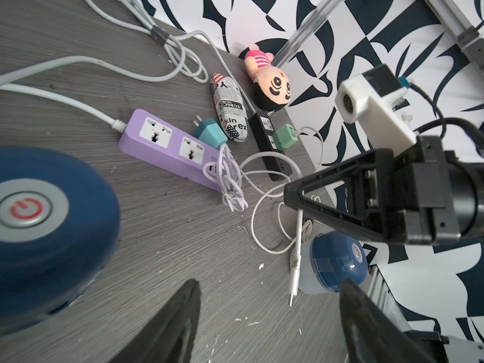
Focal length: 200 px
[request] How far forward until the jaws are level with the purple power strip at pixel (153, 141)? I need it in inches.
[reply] The forward offset of the purple power strip at pixel (153, 141) from the gripper's fingertips along the tool axis is 7.3 inches.
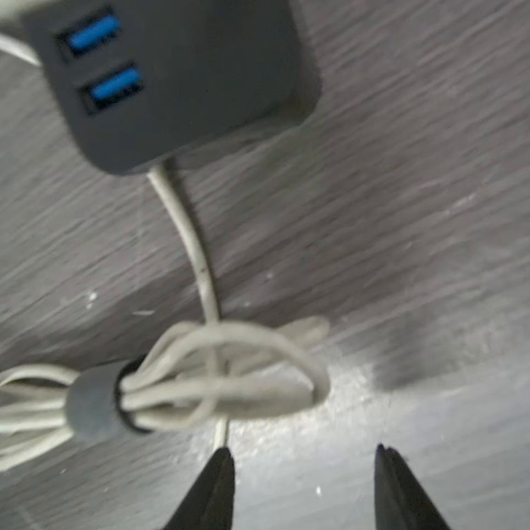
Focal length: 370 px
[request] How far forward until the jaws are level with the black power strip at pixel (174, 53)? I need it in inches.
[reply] The forward offset of the black power strip at pixel (174, 53) from the gripper's fingertips along the tool axis is 0.5 inches.
